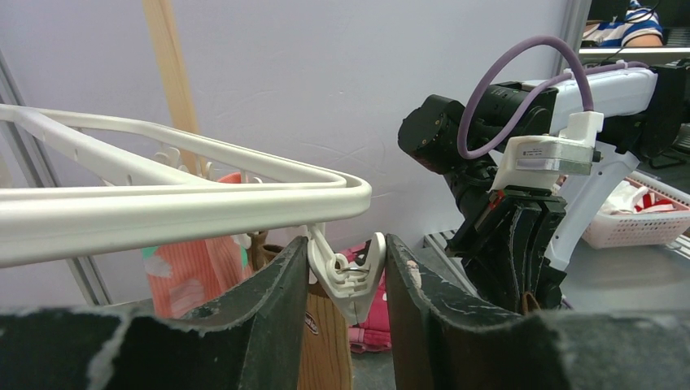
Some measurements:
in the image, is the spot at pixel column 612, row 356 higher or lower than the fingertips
The spot at pixel column 612, row 356 is lower in the image.
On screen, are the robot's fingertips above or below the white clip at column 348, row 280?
The robot's fingertips appear above the white clip at column 348, row 280 in the picture.
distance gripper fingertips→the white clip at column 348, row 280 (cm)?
About 1.9 cm from the white clip at column 348, row 280.
